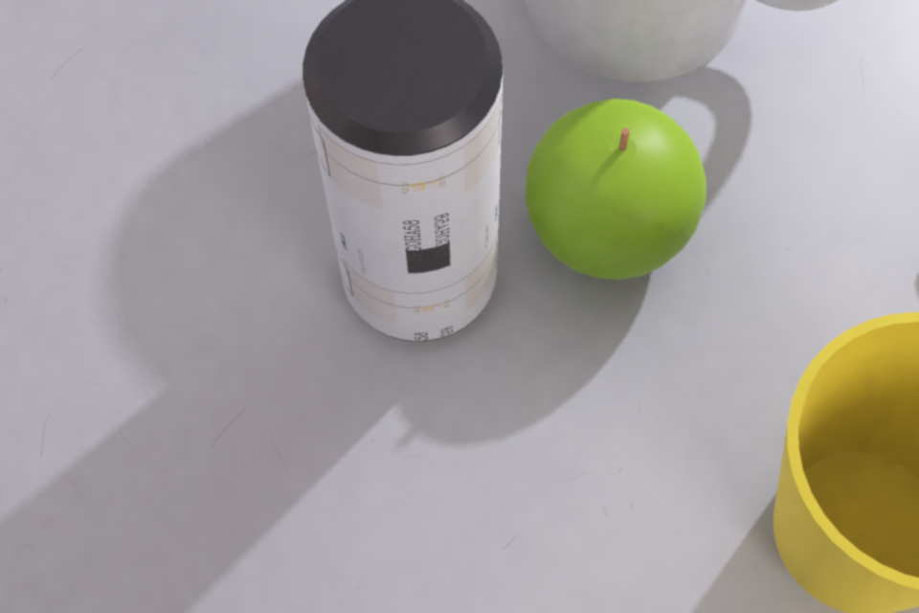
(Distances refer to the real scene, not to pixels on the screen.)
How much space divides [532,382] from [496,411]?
16mm

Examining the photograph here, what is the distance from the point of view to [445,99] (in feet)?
1.225

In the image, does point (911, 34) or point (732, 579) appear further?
point (911, 34)

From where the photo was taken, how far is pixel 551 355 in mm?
488

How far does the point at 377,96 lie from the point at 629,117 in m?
0.118

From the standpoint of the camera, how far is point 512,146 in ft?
1.711

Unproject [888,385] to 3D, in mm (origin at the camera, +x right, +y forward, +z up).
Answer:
(128, 433, -24)

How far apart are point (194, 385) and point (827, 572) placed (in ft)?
0.699

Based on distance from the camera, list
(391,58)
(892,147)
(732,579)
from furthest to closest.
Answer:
(892,147) > (732,579) > (391,58)

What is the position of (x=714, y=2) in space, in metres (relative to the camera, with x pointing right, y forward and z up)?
(0.088, 0.497, 0.105)

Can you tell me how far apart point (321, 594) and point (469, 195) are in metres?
0.140

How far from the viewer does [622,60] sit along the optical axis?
1.708ft

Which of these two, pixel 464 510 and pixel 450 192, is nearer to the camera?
pixel 450 192

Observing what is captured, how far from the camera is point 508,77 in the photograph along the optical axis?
1.750ft

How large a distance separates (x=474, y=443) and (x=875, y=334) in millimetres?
138

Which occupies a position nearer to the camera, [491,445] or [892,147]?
[491,445]

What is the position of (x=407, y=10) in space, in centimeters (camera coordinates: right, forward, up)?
(-1.4, 38.5, 7.9)

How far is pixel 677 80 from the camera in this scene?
0.532 meters

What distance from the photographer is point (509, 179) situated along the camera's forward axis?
0.516 meters

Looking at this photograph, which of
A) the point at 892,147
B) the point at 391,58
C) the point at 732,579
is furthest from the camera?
the point at 892,147

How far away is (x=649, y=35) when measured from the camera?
0.505 meters

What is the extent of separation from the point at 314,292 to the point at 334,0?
12.1 centimetres

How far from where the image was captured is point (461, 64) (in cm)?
37.8
